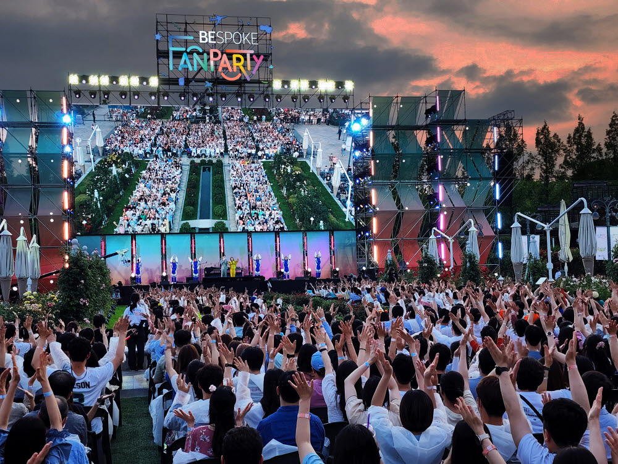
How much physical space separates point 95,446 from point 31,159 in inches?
1178

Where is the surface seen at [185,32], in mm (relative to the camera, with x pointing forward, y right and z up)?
(41156, -8675, 13954)

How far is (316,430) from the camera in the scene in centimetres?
415

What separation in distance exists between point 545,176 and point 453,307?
50.0 meters

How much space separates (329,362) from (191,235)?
2963cm

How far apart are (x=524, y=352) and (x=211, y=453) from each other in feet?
9.67

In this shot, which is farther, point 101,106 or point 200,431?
point 101,106

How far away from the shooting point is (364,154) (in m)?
35.6

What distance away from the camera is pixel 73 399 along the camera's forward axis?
5719 millimetres

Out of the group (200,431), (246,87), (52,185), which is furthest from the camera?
(246,87)

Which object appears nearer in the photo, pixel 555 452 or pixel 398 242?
pixel 555 452

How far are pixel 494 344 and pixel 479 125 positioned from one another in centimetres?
3549

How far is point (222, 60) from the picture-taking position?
40.3 m

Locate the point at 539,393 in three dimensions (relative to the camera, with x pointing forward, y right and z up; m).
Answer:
(4.63, 1.81, -1.27)

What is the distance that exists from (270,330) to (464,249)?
31076mm

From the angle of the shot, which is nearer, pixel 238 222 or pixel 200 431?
pixel 200 431

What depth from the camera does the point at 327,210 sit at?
34.7 metres

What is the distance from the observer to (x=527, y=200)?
54.8 meters

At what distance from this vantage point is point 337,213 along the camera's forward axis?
3469 centimetres

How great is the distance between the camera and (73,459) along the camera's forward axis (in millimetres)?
3736

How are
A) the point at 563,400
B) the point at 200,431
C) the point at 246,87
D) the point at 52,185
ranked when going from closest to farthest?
the point at 563,400, the point at 200,431, the point at 52,185, the point at 246,87

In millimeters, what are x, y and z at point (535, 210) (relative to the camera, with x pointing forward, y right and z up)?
(38625, 14882, 1442)

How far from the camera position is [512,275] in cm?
3288
